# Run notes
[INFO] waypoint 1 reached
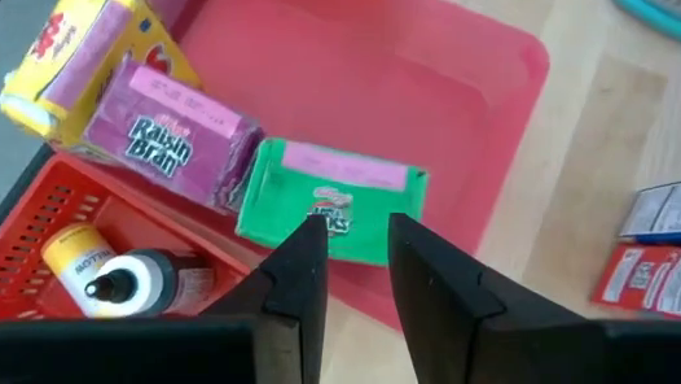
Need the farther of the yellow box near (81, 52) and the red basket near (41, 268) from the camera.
That would be the red basket.
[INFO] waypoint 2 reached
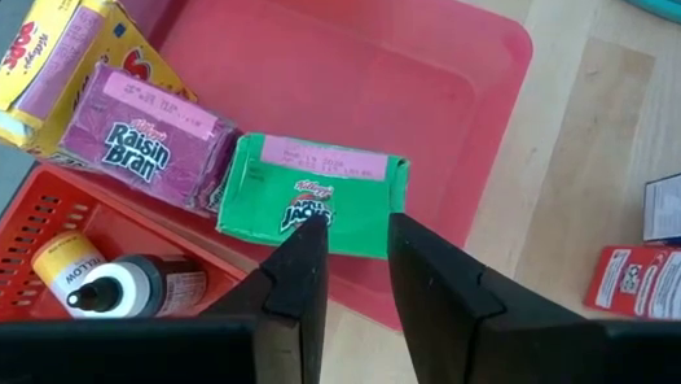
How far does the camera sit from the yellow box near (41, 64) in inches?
Roughly 7.1 inches.
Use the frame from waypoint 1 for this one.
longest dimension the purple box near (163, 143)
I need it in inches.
Somewhere around 2.8 inches.
